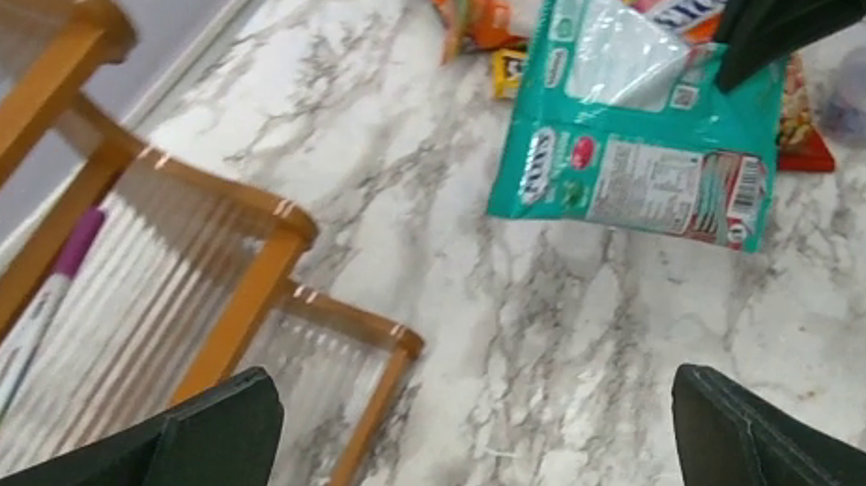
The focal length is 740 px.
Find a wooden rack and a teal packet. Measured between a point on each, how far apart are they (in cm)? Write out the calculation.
Wooden rack: pixel (186, 296), depth ≈ 40.3 cm
Teal packet: pixel (625, 137), depth ≈ 39.4 cm
Gap across the image ≈ 25.6 cm
Depth gap = 40.3 - 39.4 = 0.9 cm
Total distance = sqrt(gap across the image^2 + depth gap^2) = sqrt(25.6^2 + 0.9^2) = 25.6 cm
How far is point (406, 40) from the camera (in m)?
0.656
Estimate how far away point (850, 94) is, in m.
0.557
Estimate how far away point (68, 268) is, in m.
0.384
